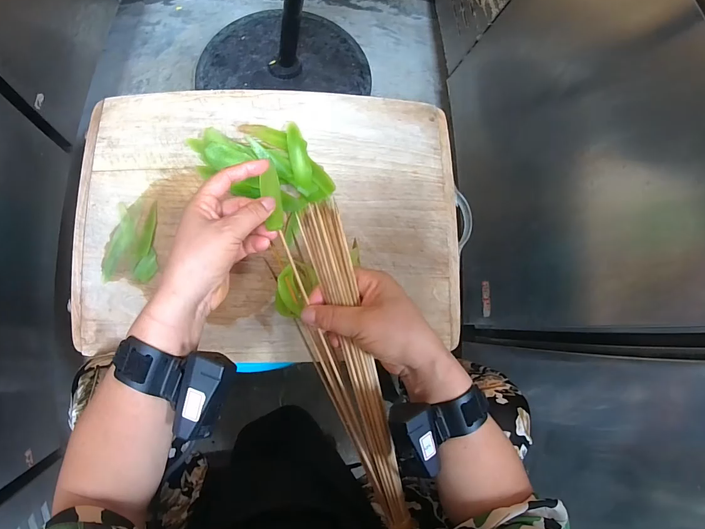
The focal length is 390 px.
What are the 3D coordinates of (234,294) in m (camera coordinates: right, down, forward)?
(-0.133, 0.034, 0.419)

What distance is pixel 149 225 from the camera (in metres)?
0.399

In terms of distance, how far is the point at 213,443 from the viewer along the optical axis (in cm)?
71.3

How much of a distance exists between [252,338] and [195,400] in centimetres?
17.7

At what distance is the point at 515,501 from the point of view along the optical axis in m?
0.274

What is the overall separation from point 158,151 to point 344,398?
356 mm

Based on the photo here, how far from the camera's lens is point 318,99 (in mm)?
464

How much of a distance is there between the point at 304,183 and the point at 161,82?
635 mm

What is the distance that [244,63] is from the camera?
77.9 cm

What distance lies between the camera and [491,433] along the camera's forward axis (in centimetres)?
30.1

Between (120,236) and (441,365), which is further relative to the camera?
(120,236)

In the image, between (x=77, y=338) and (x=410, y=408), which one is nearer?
(x=410, y=408)

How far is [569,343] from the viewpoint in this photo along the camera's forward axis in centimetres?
44.5

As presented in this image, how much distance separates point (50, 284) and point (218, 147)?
0.422 m

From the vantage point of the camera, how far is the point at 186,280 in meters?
0.262

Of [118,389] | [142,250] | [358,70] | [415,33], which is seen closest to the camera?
[118,389]

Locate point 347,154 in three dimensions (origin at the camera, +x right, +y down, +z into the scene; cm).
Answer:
(-0.6, -13.7, 46.8)

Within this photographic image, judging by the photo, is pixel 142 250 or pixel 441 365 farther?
pixel 142 250

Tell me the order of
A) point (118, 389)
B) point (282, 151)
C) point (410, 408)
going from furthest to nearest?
1. point (282, 151)
2. point (410, 408)
3. point (118, 389)

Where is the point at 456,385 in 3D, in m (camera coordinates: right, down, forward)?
(0.087, 0.100, 0.301)

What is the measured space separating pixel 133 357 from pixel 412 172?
15.21 inches

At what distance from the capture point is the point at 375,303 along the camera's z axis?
31.1 centimetres

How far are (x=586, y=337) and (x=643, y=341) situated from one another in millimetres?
84
